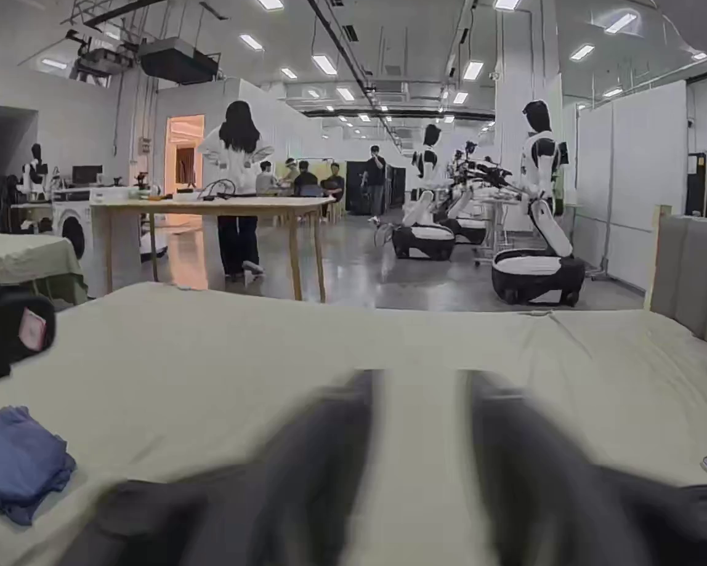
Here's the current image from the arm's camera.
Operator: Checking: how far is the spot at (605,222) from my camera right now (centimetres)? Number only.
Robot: 276.6
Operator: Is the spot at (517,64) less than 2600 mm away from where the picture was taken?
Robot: Nope
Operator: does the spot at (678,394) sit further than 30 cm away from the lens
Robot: Yep
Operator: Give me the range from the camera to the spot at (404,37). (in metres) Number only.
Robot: 7.053
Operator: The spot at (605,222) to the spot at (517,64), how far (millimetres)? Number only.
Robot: 3755
